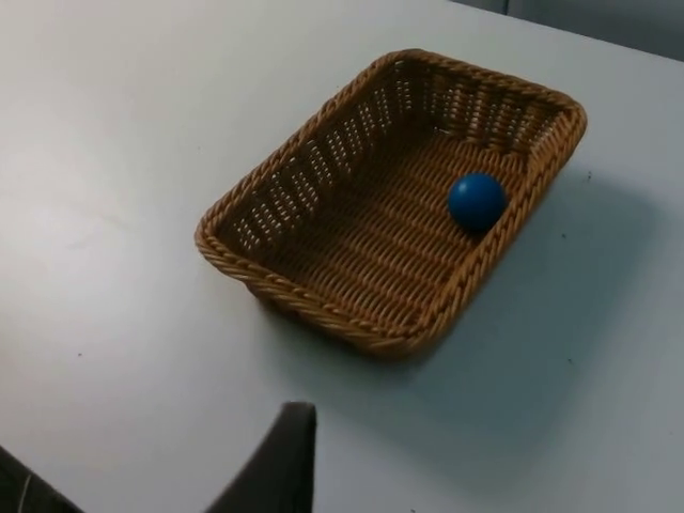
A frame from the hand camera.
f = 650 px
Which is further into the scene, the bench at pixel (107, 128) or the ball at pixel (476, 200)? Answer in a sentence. Comparing how far the bench at pixel (107, 128) and the ball at pixel (476, 200) are from the camera, the farther is the bench.
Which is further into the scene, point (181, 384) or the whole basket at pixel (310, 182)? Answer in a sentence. Comparing how far point (181, 384) and the whole basket at pixel (310, 182) are from the camera, the farther is the whole basket at pixel (310, 182).
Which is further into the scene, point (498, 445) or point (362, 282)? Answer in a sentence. Comparing how far point (498, 445) and point (362, 282) are from the camera, the farther is point (362, 282).
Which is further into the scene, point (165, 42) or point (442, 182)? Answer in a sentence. Comparing how far point (165, 42) and point (442, 182) are from the camera, the farther is point (165, 42).
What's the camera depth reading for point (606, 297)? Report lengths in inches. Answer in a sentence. The range from the camera to point (606, 297) is 19.1 in.
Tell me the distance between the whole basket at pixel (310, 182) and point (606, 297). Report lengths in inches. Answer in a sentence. The vector from the whole basket at pixel (310, 182) to point (606, 297) has a length of 9.7 in.
